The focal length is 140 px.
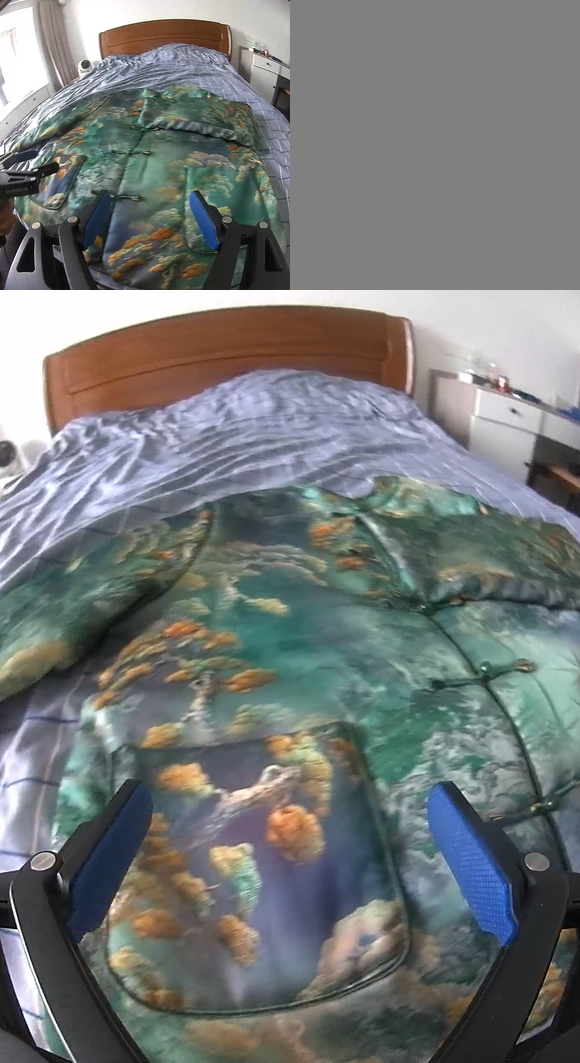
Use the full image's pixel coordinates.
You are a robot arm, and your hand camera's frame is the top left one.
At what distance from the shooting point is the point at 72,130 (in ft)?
1.274

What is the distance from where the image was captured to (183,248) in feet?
0.421

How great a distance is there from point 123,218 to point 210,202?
0.127 metres

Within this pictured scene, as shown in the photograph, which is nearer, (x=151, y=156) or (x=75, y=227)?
(x=75, y=227)

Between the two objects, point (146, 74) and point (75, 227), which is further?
point (146, 74)

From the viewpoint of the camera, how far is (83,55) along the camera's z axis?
6.039 ft

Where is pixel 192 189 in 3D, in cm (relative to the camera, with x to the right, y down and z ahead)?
(7.1, 6.6, 18.8)

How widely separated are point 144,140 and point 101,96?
42.3 cm

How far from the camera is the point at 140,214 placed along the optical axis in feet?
0.578

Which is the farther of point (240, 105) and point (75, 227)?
point (240, 105)

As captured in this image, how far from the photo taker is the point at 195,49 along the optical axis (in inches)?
45.49

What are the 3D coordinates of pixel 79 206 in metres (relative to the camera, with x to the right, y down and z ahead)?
(-0.110, 0.101, 0.193)

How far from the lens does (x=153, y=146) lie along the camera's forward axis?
0.890 ft

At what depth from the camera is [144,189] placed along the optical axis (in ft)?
0.665

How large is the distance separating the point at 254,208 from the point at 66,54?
2795mm

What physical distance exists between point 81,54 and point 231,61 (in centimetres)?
237.9

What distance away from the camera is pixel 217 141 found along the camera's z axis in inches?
10.45
